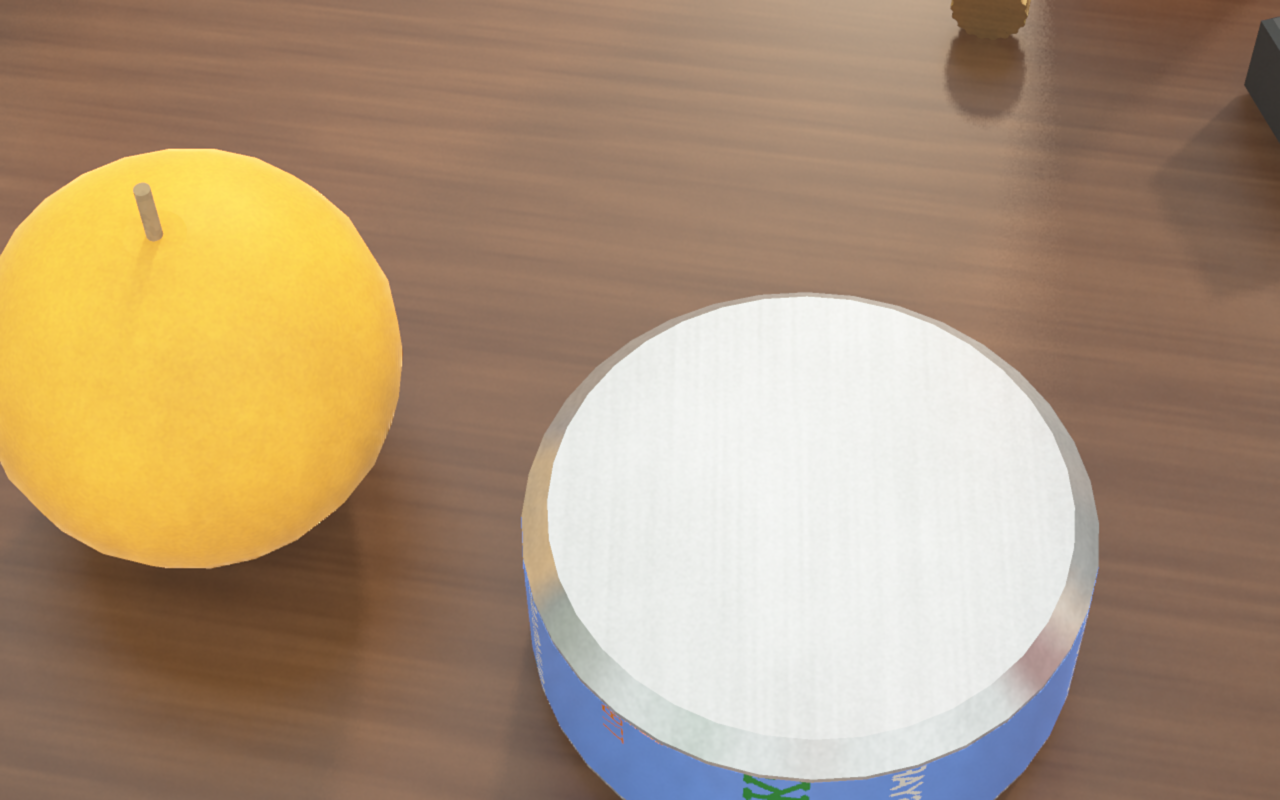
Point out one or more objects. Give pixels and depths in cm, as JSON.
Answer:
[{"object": "can", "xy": [807, 558], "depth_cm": 34.9}]

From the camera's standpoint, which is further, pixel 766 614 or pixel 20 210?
pixel 20 210

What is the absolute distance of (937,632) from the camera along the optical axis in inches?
13.43

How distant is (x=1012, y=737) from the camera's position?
0.345m

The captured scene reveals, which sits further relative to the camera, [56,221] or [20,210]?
[20,210]

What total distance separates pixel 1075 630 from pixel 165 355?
0.136m

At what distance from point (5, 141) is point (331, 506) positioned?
4.70 inches

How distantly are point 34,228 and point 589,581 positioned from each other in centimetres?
9.9

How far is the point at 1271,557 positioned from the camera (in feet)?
1.274

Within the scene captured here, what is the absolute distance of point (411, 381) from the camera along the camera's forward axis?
412 millimetres

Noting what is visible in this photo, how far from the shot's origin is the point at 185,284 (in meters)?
0.349

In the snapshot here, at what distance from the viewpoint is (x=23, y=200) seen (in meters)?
0.437

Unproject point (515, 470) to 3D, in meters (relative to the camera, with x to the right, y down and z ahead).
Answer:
(-0.021, 0.012, 0.401)

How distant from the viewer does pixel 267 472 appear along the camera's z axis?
1.164ft

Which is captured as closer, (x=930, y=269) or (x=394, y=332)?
(x=394, y=332)

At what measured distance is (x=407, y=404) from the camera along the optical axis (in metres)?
0.409

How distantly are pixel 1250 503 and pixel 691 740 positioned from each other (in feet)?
0.373

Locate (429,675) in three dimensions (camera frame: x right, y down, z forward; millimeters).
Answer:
(-33, 43, 379)
